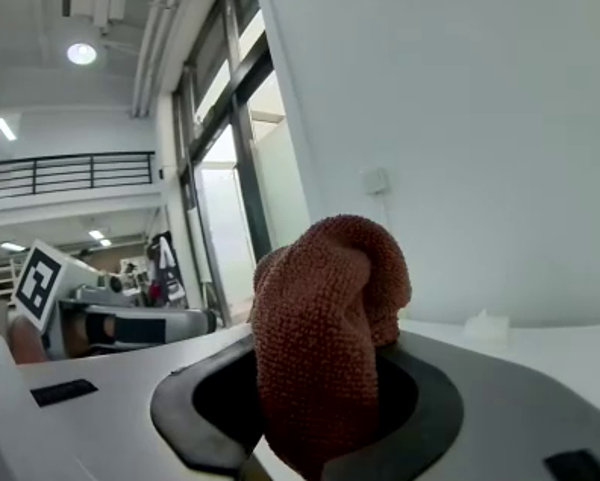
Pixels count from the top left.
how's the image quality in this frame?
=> It's evenly lit but a bit soft, with the bright windows washed out.
Find the distance between the spot at 162,226 and the camera. Roughly is fine. Tell me briefly.
=> 4.2 meters, roughly.
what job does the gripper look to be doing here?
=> handling a cloth
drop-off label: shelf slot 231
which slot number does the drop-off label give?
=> slot 231
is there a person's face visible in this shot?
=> no
